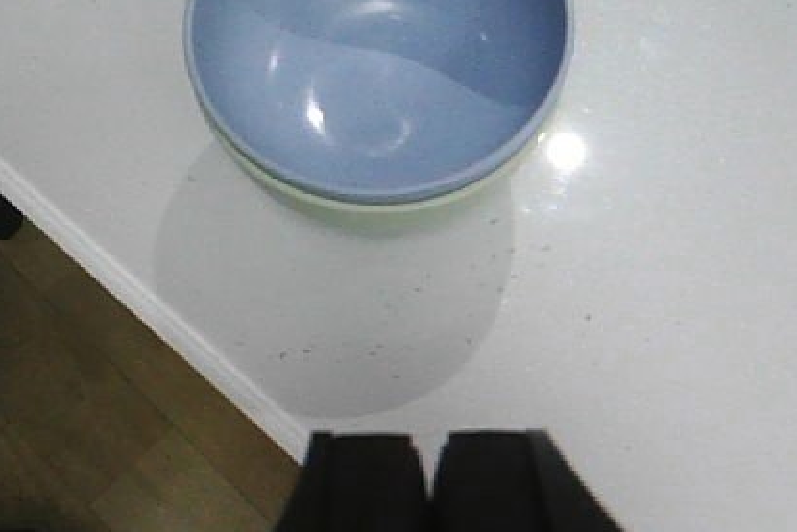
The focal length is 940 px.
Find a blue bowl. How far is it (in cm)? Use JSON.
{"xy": [377, 31], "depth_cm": 38.7}
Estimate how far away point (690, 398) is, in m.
0.347
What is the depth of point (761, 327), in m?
0.360
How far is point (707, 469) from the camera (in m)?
0.337
